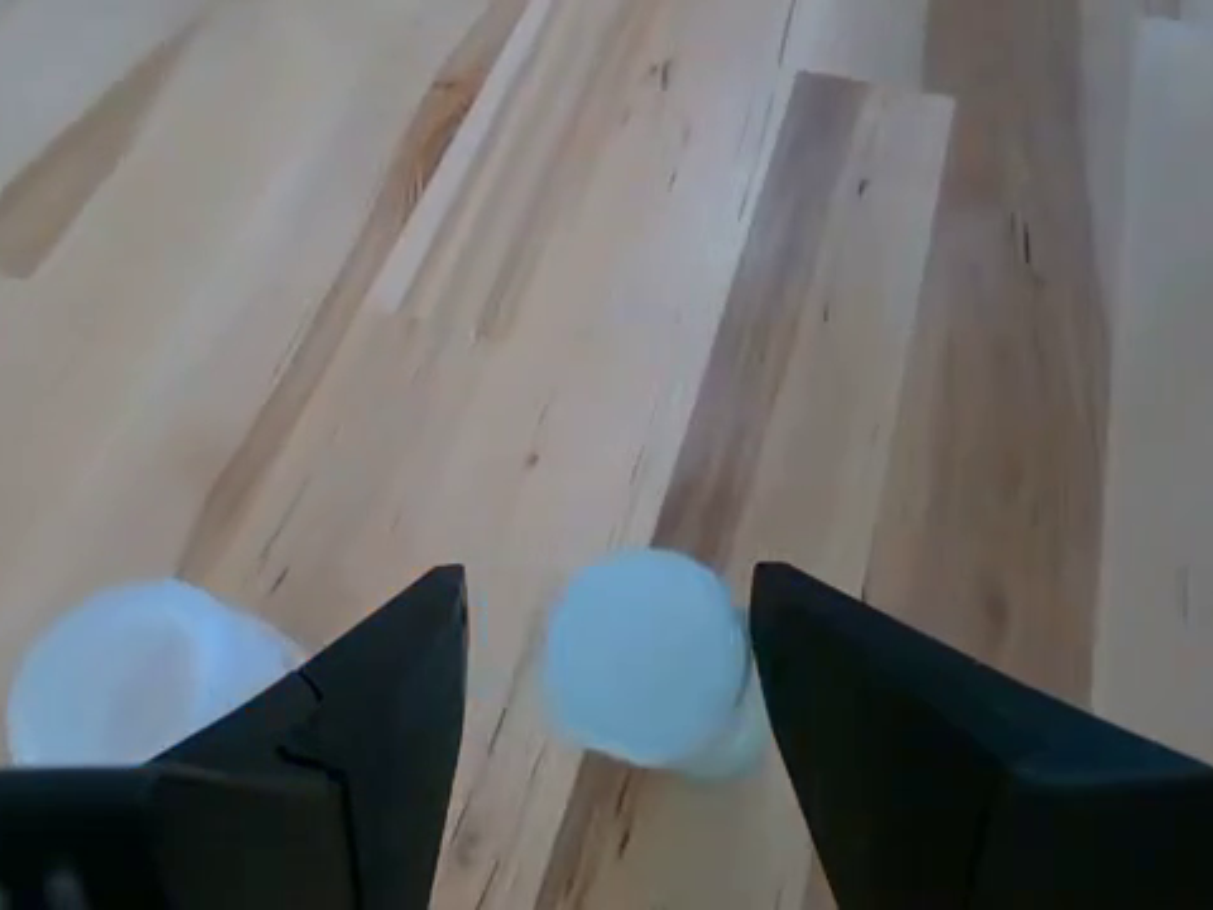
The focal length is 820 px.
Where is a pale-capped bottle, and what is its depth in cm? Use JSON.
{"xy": [650, 663], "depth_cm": 10.6}
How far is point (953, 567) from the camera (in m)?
0.17
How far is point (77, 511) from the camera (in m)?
0.19
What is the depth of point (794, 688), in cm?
9.1
